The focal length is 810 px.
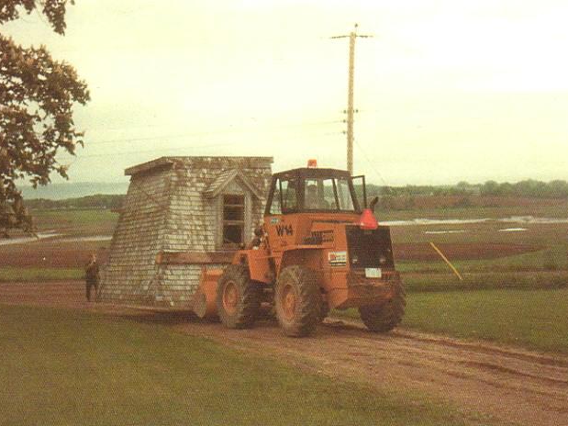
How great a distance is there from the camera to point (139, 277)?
25.9 metres

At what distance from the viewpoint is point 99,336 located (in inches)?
674

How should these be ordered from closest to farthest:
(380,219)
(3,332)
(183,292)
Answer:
(3,332)
(183,292)
(380,219)

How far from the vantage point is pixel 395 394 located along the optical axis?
11434 millimetres

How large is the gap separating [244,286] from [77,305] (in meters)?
14.0

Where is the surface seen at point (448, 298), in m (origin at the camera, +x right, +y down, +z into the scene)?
(6.13, 3.20, 30.31)

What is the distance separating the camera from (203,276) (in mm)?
22965

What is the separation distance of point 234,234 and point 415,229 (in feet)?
177

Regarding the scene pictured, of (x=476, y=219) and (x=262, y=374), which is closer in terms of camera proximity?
(x=262, y=374)

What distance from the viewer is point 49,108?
18990 mm

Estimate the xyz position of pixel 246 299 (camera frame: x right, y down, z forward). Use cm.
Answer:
(-95, 219, 2042)

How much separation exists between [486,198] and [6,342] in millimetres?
67845

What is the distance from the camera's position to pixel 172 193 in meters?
25.5

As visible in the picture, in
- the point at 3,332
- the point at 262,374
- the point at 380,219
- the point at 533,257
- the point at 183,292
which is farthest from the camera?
the point at 380,219

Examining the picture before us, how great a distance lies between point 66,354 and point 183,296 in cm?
1046

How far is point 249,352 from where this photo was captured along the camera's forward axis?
52.1 feet

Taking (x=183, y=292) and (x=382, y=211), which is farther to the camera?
(x=382, y=211)

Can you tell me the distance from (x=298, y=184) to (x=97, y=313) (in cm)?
1012

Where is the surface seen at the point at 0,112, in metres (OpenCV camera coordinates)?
(-6.37, -2.26, 18.09)

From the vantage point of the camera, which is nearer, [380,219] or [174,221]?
[174,221]

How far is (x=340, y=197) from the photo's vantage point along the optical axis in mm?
19948

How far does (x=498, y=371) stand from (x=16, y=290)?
35.8 metres

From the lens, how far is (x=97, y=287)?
105ft
